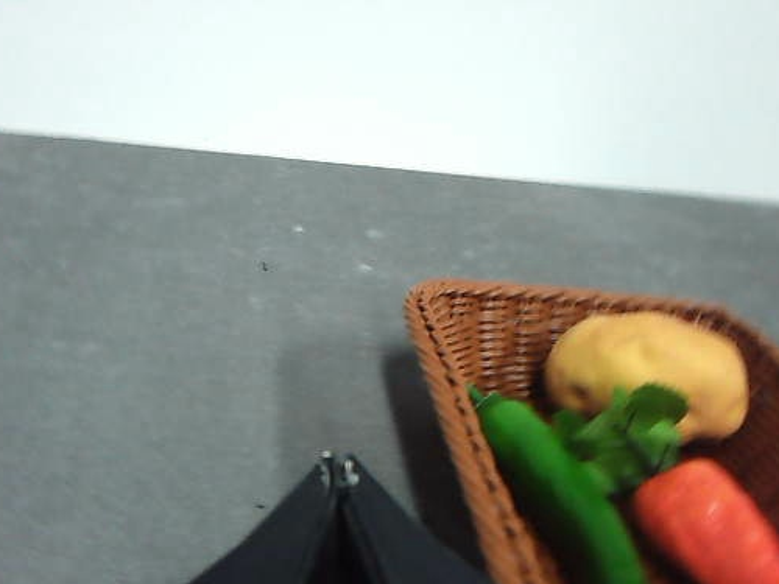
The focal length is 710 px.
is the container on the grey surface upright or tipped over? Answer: It's upright.
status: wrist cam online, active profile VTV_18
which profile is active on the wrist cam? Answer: The active profile is VTV_18.
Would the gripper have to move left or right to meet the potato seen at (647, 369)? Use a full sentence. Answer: With the gripper as reference, the potato seen at (647, 369) sits to the right.
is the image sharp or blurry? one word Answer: Blurry
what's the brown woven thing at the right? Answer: It's a wicker-style basket.
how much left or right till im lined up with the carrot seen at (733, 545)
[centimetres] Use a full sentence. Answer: The side-to-side move that centers the gripper on the carrot seen at (733, 545) is 14.6 cm to the right.
